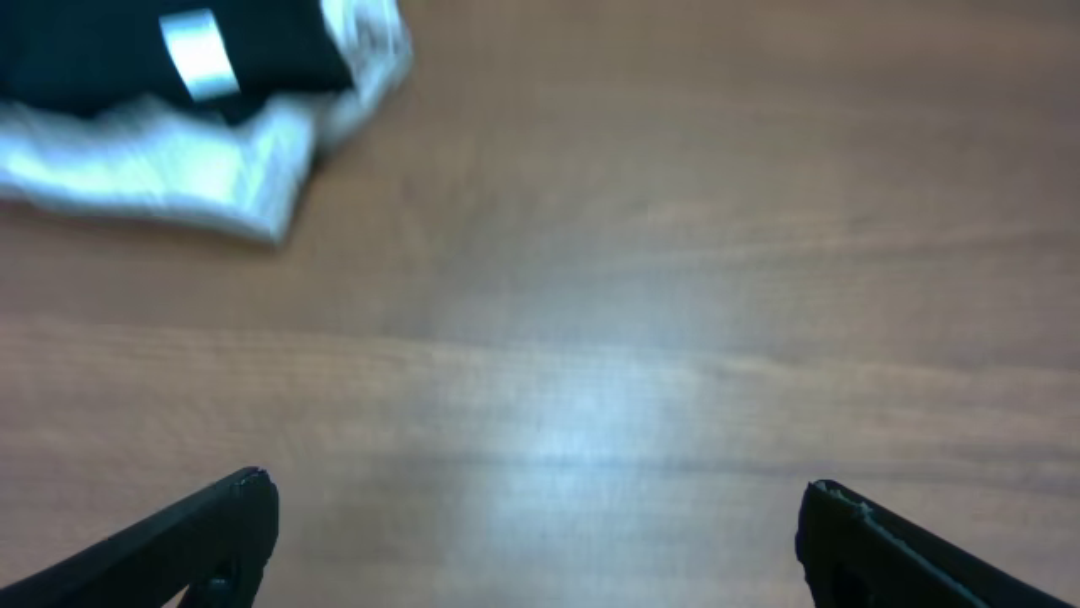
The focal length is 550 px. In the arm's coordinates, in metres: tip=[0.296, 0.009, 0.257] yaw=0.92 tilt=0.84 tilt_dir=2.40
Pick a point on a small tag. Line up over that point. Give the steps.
Small tag: at (189, 27)
Spot straight below the gripper: (492, 516)
Gap right in the picture ~ -0.179 m
Gap up in the picture ~ 0.241 m
Picture right, in the arm's axes = (cos(yaw), sin(yaw)) = (cos(0.92), sin(0.92)) = (0.606, 0.796)
Picture up, in the arm's axes = (-sin(yaw), cos(yaw)) = (-0.796, 0.606)
Move = gap right * picture right + gap up * picture up = -0.179 * (0.606, 0.796) + 0.241 * (-0.796, 0.606) = (-0.300, 0.004) m
Goal = tip + move = (0.296, 0.009) + (-0.300, 0.004) = (-0.004, 0.013) m
Distance to move = sqrt((-0.300)**2 + 0.004**2) = 0.300 m
Lined up already (within 0.02 m)? 0.300 >= 0.02, so no
